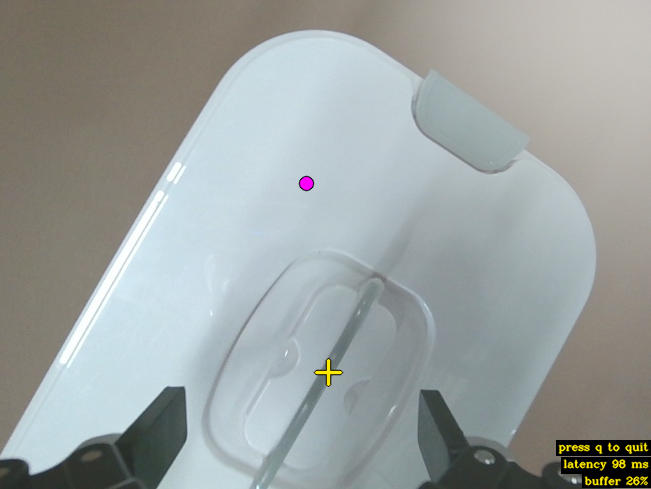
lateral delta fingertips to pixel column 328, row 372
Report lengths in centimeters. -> Right: 1.0 cm.
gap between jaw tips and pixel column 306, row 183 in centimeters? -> 10.6 cm.
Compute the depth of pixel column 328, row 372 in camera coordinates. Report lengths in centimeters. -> 21.4 cm.
